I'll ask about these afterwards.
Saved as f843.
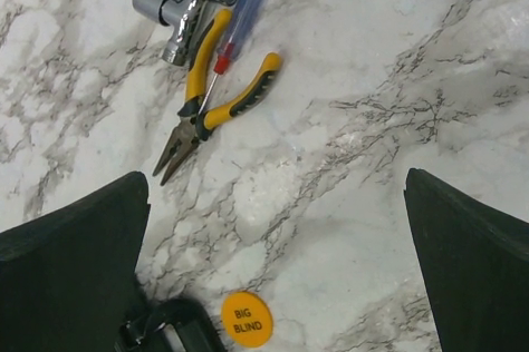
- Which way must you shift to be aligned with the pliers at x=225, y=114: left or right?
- left
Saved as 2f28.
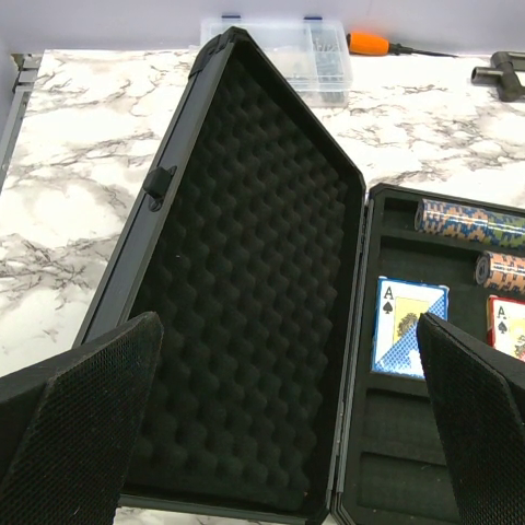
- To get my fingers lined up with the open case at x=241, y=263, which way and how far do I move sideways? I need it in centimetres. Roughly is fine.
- left 4 cm
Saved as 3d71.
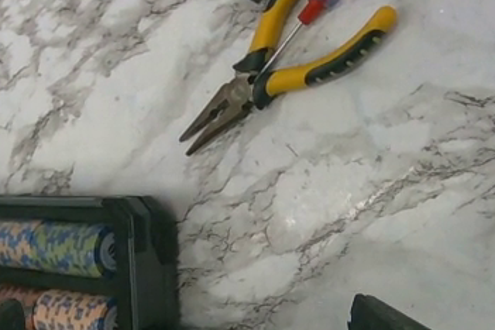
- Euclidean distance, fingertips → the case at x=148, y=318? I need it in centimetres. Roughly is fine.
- 24 cm
